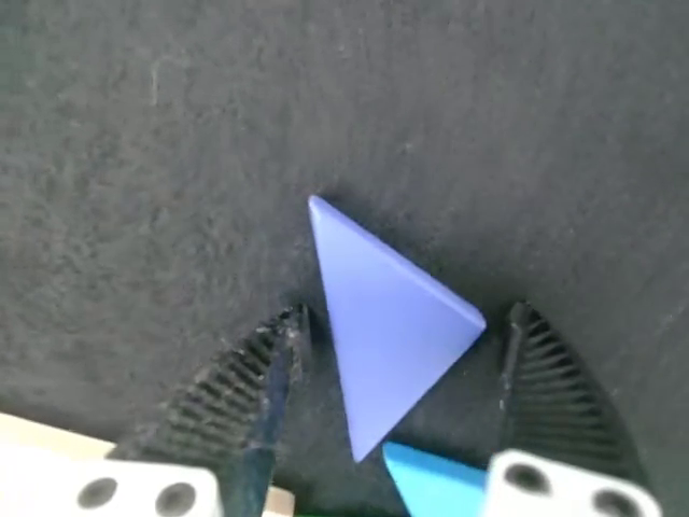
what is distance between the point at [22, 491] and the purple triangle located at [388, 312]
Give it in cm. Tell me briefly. roughly 11.0 centimeters
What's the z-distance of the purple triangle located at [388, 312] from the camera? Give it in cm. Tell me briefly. Somewhere near 11.0 centimeters.
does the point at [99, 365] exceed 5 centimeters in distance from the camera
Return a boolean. True
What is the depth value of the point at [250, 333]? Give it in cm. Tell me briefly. 12.0 centimeters.
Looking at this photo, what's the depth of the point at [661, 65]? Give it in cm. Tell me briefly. About 9.9 centimeters from the camera.
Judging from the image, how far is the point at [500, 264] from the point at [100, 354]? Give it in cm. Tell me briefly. Approximately 10.0 centimeters.
